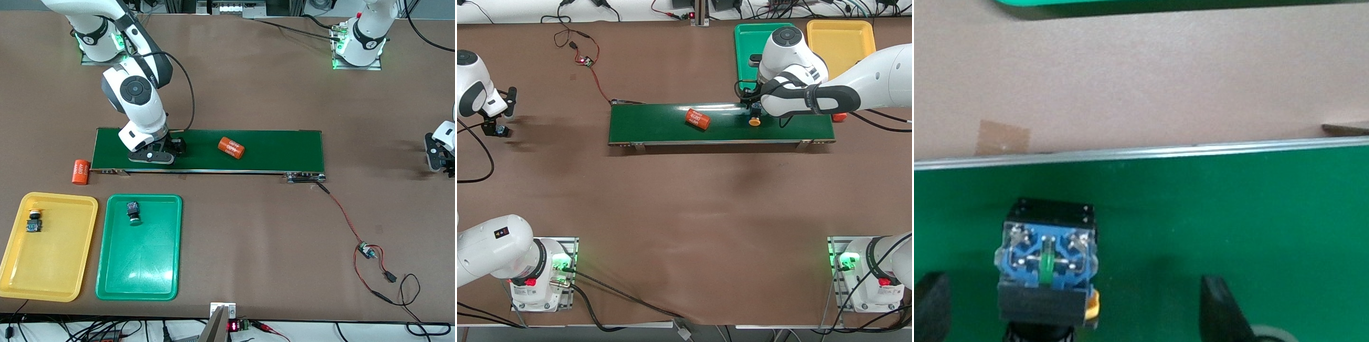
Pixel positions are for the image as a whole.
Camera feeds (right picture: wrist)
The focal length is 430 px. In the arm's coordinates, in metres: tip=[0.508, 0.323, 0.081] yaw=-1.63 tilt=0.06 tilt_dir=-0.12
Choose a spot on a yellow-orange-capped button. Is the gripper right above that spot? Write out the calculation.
Yellow-orange-capped button: pixel (1042, 289)
Where the gripper would land: (1078, 285)
Gap right in the picture ≈ -0.010 m
Gap up in the picture ≈ 0.010 m
Picture right, in the arm's axes = (cos(yaw), sin(yaw)) = (cos(-1.63), sin(-1.63)) = (-0.059, -0.998)
Picture up, in the arm's axes = (-sin(yaw), cos(yaw)) = (0.998, -0.059)
Move = gap right * picture right + gap up * picture up = -0.010 * (-0.059, -0.998) + 0.010 * (0.998, -0.059) = (0.011, 0.009) m
Target = tip + move = (0.508, 0.323) + (0.011, 0.009) = (0.519, 0.332) m
Length of the move = sqrt(0.011^2 + 0.009^2) = 0.014 m
Lined up (within 0.02 m)? 0.014 < 0.02, so yes
